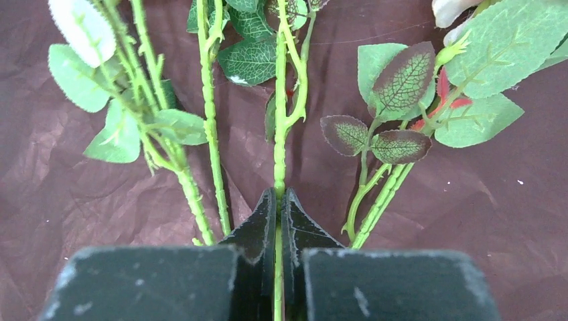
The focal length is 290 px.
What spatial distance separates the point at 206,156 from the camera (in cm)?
17.0

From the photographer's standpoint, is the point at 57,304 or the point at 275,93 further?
the point at 275,93

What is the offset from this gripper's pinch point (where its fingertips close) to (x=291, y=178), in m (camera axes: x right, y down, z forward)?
(0.007, -0.007, 0.017)

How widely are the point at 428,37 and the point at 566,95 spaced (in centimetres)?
7.9

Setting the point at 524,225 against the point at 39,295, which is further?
the point at 39,295

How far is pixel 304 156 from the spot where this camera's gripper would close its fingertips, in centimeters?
3.0

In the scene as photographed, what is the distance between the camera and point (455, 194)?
0.522 ft

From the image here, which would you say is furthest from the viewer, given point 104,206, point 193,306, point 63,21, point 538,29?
point 104,206

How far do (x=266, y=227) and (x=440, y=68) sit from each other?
0.11 metres

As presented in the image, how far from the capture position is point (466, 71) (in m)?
0.13

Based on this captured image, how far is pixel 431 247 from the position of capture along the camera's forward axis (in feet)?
0.52

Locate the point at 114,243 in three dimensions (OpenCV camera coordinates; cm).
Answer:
(-10.2, 5.0, 17.4)

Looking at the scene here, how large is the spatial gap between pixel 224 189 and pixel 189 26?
0.10 m

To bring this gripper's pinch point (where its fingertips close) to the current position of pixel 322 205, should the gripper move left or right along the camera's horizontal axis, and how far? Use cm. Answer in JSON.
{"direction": "right", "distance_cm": 2.4}

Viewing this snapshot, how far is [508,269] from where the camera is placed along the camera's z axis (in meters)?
0.15

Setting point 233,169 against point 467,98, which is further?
point 233,169

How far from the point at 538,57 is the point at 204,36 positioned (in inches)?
6.13

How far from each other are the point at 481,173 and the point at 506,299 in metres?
0.07

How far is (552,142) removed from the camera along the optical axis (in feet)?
0.51

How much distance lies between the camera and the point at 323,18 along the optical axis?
167mm

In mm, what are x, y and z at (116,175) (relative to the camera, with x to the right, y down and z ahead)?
(-101, 8, 175)

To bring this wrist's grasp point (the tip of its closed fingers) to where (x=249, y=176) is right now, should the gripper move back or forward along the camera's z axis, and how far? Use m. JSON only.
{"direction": "forward", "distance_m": 0.019}

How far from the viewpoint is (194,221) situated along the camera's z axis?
171 millimetres

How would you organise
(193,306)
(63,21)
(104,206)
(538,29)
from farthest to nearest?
1. (104,206)
2. (63,21)
3. (538,29)
4. (193,306)

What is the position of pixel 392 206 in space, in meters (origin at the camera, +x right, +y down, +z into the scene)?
(0.062, 0.025, 0.162)

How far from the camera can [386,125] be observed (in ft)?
0.52

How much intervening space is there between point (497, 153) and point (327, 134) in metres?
0.10
